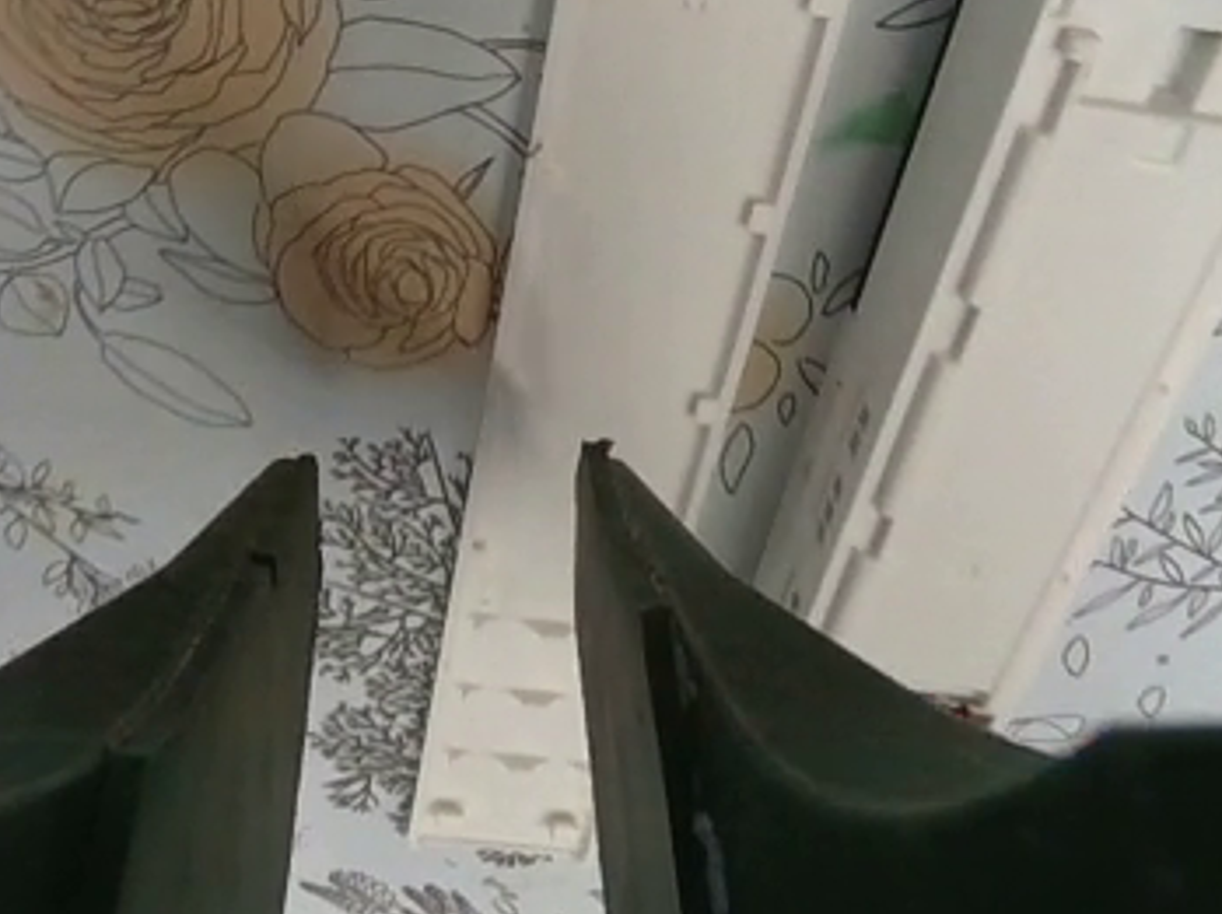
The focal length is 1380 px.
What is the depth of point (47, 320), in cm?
16.2
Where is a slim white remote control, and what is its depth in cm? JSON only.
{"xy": [1080, 281], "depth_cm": 13.0}
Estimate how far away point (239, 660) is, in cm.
9.5
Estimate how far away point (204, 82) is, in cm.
14.6
